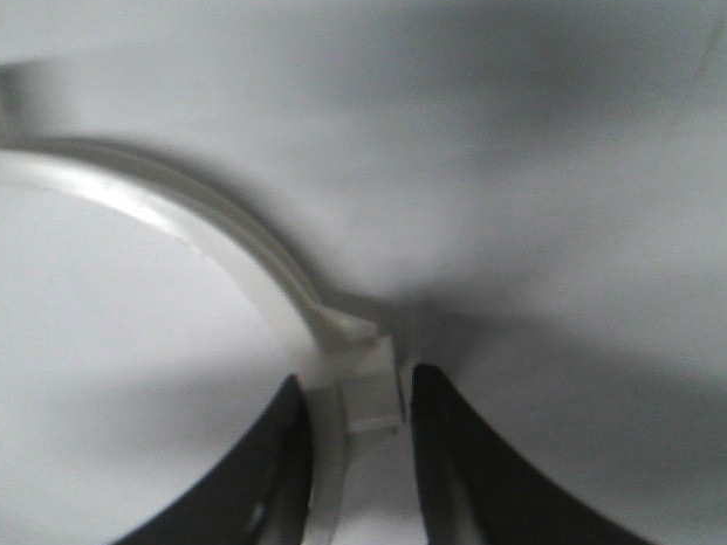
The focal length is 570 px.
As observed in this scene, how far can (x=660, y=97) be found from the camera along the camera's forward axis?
113mm

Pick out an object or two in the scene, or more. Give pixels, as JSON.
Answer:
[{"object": "curved band", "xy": [210, 219]}]

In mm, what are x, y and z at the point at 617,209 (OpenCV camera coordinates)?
(52, -13, 118)

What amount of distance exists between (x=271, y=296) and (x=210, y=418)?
4.4 cm

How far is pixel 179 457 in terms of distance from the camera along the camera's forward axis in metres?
0.138

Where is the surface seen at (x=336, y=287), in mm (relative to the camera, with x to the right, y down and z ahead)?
(-6, 3, 125)

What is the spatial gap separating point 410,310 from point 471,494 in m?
0.056

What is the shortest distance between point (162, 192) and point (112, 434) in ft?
0.213

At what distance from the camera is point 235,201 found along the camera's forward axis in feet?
0.383

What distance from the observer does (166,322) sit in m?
0.129

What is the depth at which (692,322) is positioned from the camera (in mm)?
124

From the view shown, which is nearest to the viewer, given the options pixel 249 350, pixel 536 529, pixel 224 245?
pixel 536 529

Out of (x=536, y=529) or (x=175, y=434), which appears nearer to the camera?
(x=536, y=529)

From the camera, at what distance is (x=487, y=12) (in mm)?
110

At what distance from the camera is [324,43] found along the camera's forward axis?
0.368 feet

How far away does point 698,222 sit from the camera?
0.389 feet

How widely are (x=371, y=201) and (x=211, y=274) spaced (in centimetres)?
3.8

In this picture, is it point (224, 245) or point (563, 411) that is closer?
point (224, 245)
